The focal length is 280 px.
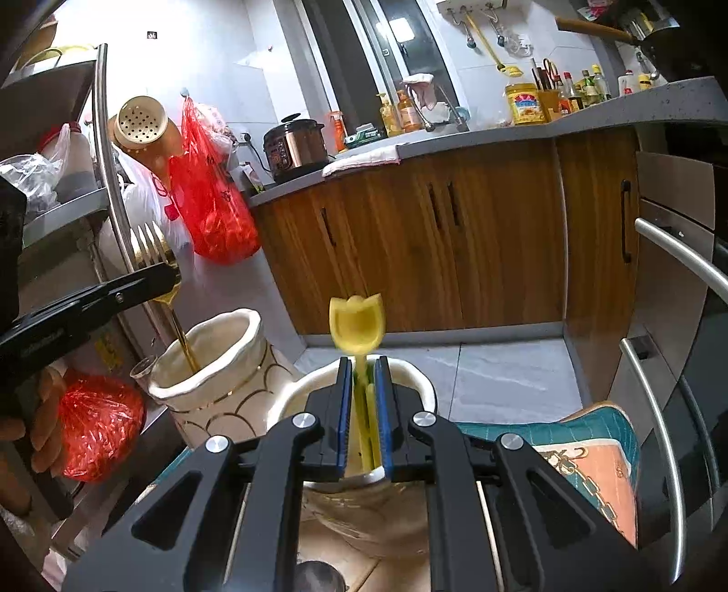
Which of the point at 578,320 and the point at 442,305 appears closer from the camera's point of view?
the point at 578,320

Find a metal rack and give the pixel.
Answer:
[105,160]

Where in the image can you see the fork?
(153,255)

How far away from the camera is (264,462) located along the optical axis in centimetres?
6.1

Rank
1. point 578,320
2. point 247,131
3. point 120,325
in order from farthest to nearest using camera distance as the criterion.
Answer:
1. point 247,131
2. point 578,320
3. point 120,325

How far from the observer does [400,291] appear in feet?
3.44

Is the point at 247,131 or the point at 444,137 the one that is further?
the point at 247,131

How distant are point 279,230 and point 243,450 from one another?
1.13 metres

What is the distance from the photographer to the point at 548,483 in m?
0.05

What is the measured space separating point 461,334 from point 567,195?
0.66 meters

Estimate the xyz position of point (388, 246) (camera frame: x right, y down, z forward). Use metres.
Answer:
(0.098, -0.186, 0.978)

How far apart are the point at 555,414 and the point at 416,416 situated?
86.6 centimetres

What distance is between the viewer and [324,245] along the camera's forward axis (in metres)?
1.06

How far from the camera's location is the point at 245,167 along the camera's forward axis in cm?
105.5

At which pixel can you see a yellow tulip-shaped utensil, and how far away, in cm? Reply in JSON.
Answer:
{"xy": [356, 324], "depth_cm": 12.5}

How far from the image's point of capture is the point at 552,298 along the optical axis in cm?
83.6

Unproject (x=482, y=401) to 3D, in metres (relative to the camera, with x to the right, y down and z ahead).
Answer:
(0.399, 0.336, 0.817)

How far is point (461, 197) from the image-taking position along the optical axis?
2.641ft

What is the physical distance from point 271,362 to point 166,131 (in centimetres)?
105.9

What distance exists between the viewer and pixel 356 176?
0.89m
